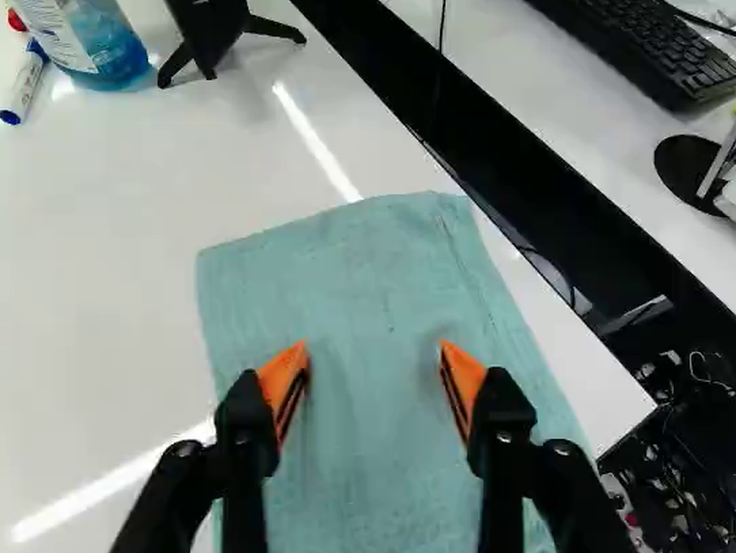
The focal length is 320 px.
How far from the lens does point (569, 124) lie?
0.299 m

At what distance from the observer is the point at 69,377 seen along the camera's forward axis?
202 millimetres

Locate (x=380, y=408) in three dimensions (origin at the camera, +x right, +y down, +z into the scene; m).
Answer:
(0.008, 0.077, 0.185)

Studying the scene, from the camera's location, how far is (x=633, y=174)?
0.273 m

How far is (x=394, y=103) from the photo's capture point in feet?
1.307

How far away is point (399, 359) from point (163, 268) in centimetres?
18.2

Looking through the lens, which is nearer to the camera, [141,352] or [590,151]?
[141,352]

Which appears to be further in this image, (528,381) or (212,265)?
(212,265)

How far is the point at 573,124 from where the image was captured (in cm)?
29.9

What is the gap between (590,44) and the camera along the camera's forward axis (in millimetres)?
348

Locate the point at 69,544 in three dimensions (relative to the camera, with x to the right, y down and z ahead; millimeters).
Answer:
(-160, 144, 162)

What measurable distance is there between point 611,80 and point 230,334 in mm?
422

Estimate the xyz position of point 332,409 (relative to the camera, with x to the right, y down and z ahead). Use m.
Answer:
(-0.021, 0.078, 0.186)

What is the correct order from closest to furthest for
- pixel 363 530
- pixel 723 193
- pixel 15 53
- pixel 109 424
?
pixel 363 530 < pixel 109 424 < pixel 723 193 < pixel 15 53

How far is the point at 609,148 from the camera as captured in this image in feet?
0.939

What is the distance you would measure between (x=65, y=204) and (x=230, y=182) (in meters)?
0.131

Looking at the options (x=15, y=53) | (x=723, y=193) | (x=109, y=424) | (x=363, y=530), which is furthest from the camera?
(x=15, y=53)

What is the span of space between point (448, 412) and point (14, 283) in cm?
31.5

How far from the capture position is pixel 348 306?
0.707ft

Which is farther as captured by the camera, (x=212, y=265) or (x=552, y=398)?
(x=212, y=265)

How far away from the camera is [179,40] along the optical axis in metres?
0.361

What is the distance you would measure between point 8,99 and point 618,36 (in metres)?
0.580

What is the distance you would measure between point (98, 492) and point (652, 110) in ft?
1.713
